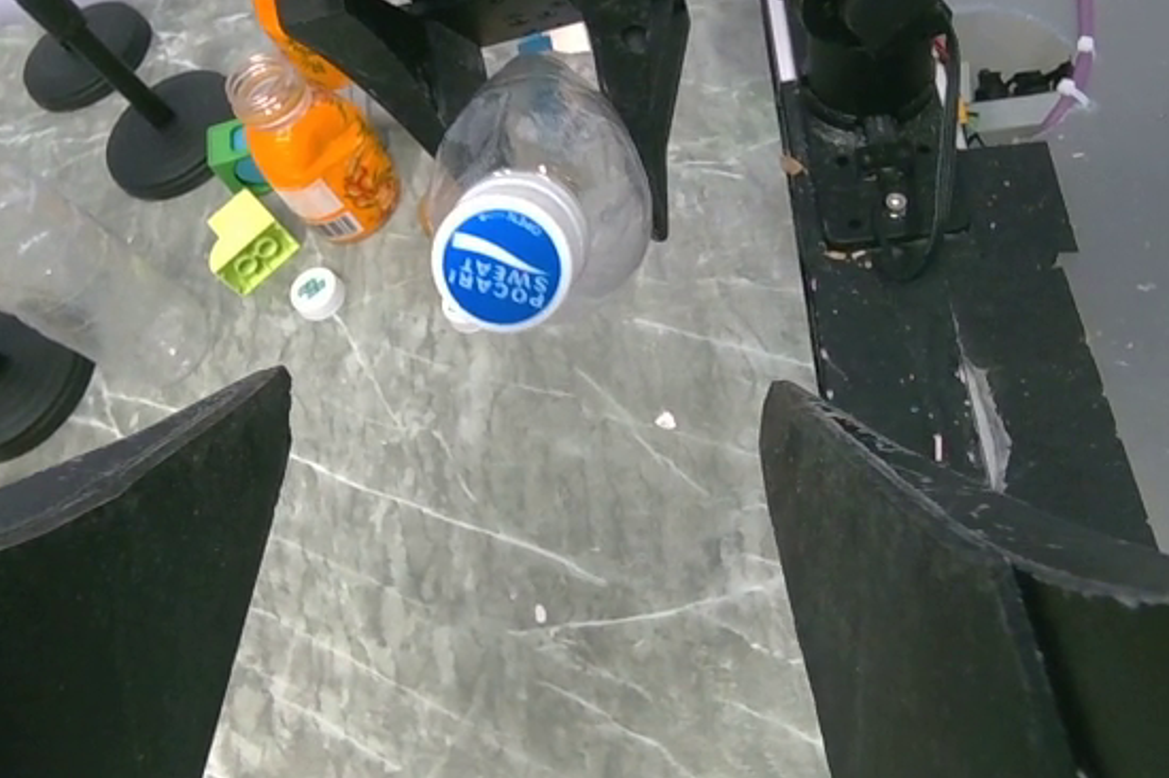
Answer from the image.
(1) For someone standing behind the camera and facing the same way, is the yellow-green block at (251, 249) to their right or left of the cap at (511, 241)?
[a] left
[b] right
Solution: [a]
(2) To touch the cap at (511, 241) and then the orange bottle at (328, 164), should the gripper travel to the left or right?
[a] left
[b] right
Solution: [a]
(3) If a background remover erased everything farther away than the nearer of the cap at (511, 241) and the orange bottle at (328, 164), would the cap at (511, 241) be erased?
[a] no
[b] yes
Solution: [a]
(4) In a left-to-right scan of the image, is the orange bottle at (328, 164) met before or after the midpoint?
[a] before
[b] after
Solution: [a]
